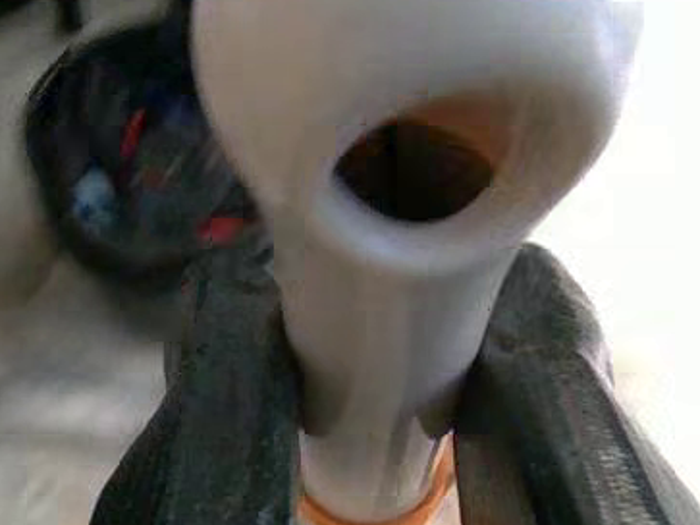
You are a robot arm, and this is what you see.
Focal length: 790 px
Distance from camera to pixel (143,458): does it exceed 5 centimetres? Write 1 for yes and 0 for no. 1
